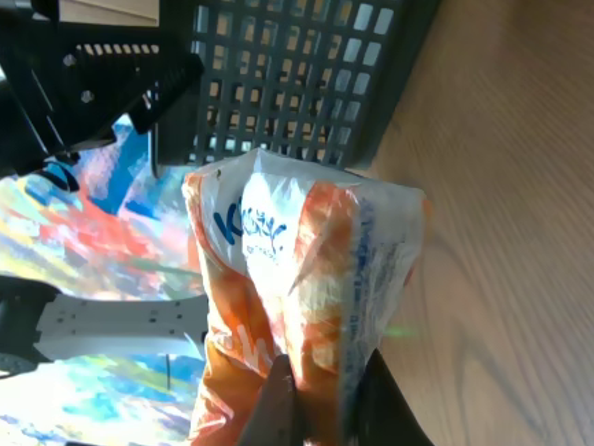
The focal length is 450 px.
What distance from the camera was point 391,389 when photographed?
75 millimetres

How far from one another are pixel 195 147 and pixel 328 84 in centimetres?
17.7

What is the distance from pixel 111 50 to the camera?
0.861ft

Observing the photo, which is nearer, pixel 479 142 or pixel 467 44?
pixel 479 142

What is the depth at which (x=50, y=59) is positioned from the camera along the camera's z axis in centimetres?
25.0

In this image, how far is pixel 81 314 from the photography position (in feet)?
1.688

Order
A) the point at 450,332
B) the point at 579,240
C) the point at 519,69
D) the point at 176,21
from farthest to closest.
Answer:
the point at 176,21, the point at 450,332, the point at 519,69, the point at 579,240

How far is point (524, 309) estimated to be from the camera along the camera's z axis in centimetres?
25.4

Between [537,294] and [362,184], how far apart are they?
21.5cm

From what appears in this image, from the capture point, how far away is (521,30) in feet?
0.989

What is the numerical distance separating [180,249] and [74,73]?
3.249 ft

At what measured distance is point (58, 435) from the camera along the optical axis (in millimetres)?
1793

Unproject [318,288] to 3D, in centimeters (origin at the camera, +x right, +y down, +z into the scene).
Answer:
(0.4, 1.1, 7.6)

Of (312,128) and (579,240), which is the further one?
(312,128)

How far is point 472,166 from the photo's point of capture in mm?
338

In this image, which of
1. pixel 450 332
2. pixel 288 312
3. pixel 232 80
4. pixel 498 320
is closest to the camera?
pixel 288 312

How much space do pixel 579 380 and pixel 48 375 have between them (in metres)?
1.755

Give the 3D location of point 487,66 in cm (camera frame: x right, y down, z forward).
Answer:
(14.9, -12.2, 34.0)

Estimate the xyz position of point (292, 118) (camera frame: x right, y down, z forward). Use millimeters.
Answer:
(-4, -123, 525)

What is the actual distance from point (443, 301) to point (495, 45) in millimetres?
201

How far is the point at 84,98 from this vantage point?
0.851 feet

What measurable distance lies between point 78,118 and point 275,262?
224 millimetres
